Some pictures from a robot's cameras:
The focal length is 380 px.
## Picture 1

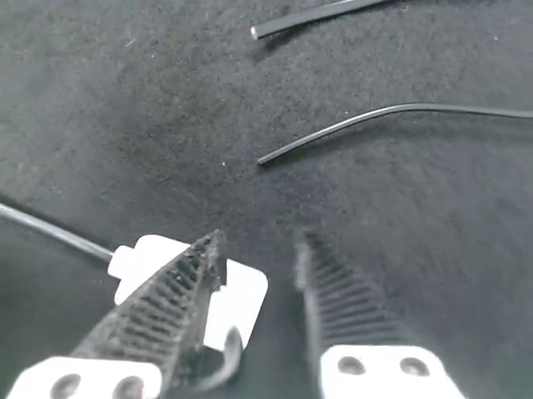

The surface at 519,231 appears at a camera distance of 15.5 centimetres.
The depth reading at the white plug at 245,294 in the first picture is 14.7 centimetres.
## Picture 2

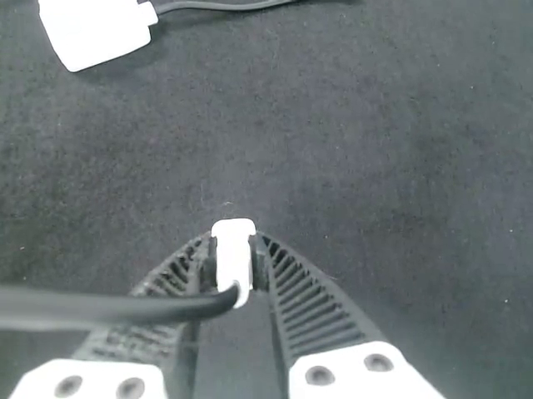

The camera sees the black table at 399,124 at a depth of 22.0 centimetres.
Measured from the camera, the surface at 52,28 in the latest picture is 19.4 centimetres away.
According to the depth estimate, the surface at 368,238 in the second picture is 20.2 centimetres from the camera.
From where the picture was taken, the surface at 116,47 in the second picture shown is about 20.6 centimetres away.
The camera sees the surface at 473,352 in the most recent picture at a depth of 19.2 centimetres.
